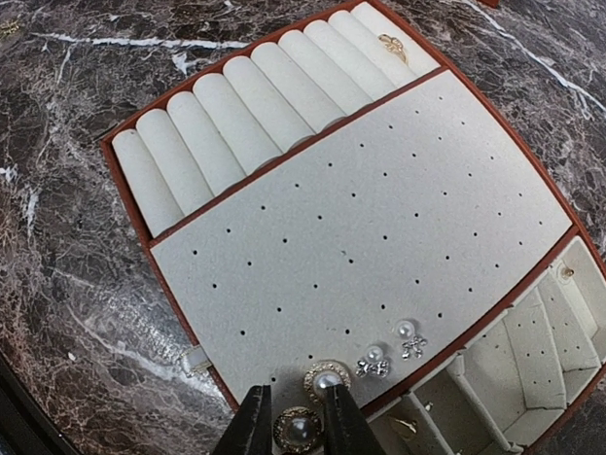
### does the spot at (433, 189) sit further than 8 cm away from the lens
yep

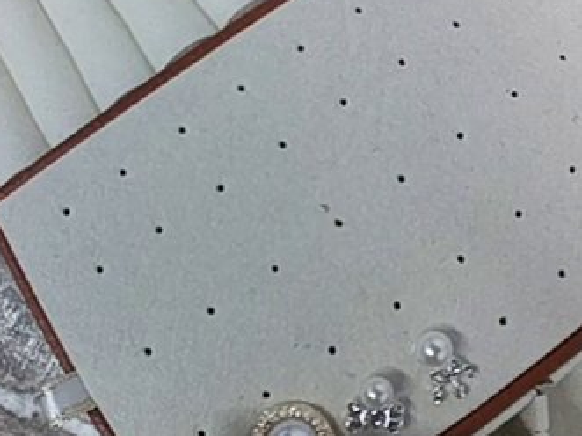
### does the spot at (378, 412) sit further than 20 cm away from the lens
nope

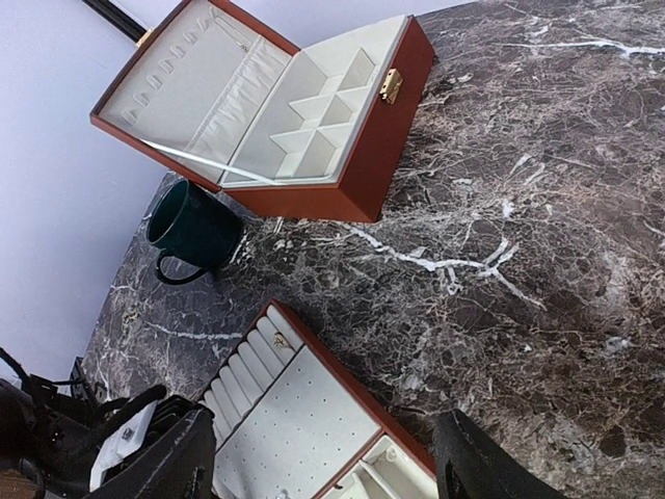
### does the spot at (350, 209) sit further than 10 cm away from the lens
yep

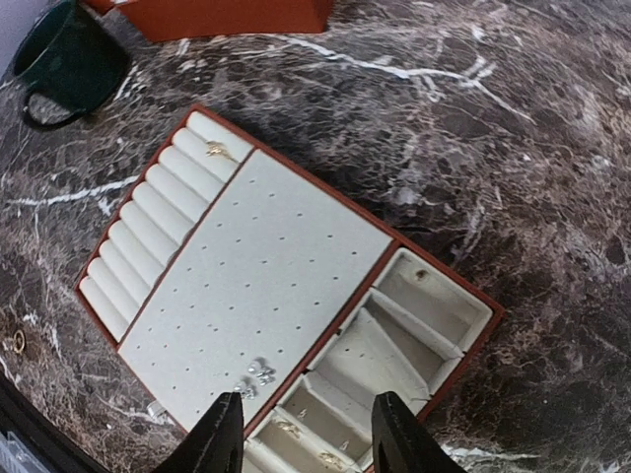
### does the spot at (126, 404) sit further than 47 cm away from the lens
nope

